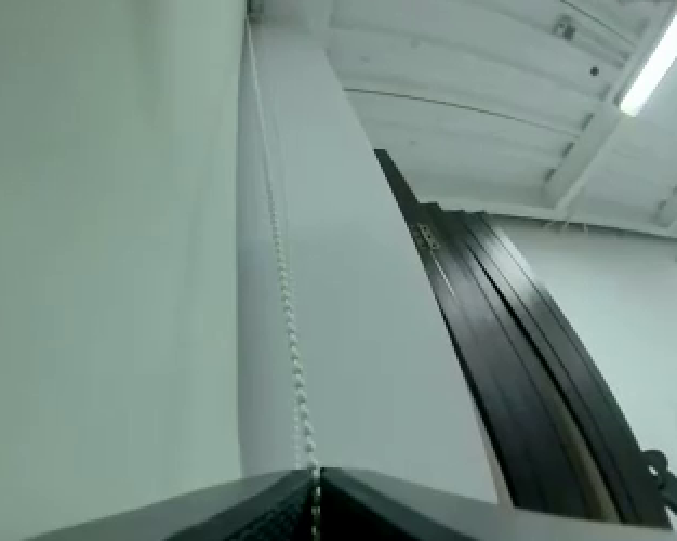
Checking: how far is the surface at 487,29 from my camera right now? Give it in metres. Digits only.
1.399
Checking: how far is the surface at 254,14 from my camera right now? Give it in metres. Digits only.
0.960
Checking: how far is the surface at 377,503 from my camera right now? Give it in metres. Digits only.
0.072
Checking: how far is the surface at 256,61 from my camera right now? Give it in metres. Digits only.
0.705
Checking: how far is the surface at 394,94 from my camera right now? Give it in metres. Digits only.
1.627
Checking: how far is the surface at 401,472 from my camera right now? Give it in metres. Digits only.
0.231
